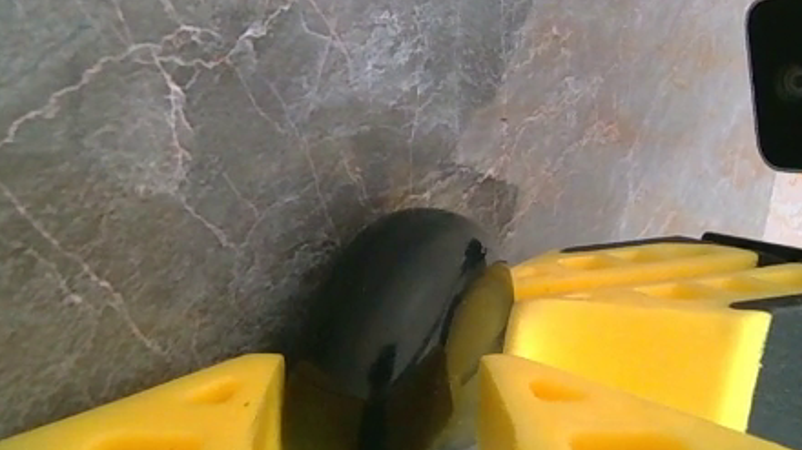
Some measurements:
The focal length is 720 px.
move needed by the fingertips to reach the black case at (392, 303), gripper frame The black case at (392, 303) is 0.1 cm to the right, 1.1 cm up and 0.4 cm forward.
